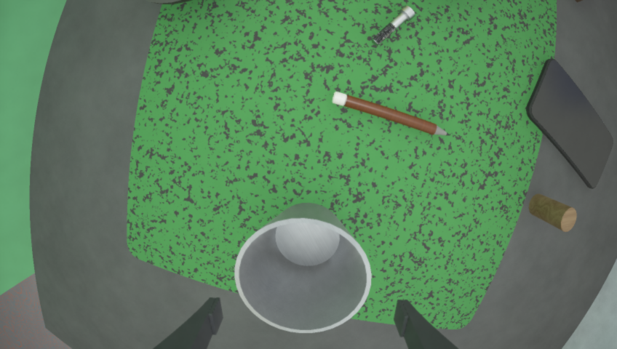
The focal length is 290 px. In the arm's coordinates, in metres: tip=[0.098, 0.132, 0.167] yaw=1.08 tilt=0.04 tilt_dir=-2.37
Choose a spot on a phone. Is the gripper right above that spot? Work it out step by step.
Phone: at (570, 122)
Going straight down, the gripper lands at: (314, 229)
Offset right in the picture ~ 0.267 m
Offset up in the picture ~ 0.109 m
Picture right, in the arm's axes = (cos(yaw), sin(yaw)) = (cos(1.08), sin(1.08)) = (0.471, 0.882)
Picture up, in the arm's axes = (-sin(yaw), cos(yaw)) = (-0.882, 0.471)
Move = offset right * picture right + offset up * picture up = 0.267 * (0.471, 0.882) + 0.109 * (-0.882, 0.471) = (0.030, 0.287) m
Goal = tip + move = (0.098, 0.132) + (0.030, 0.287) = (0.128, 0.419) m
Length of the move = sqrt(0.030**2 + 0.287**2) = 0.289 m
Lined up (within 0.02 m)? 0.289 >= 0.02, so no
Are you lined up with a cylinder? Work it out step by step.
Cylinder: at (553, 212)
Going straight down, the gripper lands at: (314, 229)
Offset right in the picture ~ 0.224 m
Offset up in the picture ~ 0.023 m
Picture right, in the arm's axes = (cos(yaw), sin(yaw)) = (cos(1.08), sin(1.08)) = (0.471, 0.882)
Picture up, in the arm's axes = (-sin(yaw), cos(yaw)) = (-0.882, 0.471)
Move = offset right * picture right + offset up * picture up = 0.224 * (0.471, 0.882) + 0.023 * (-0.882, 0.471) = (0.085, 0.208) m
Goal = tip + move = (0.098, 0.132) + (0.085, 0.208) = (0.183, 0.340) m
Length of the move = sqrt(0.085**2 + 0.208**2) = 0.225 m
Lined up (within 0.02 m)? 0.225 >= 0.02, so no
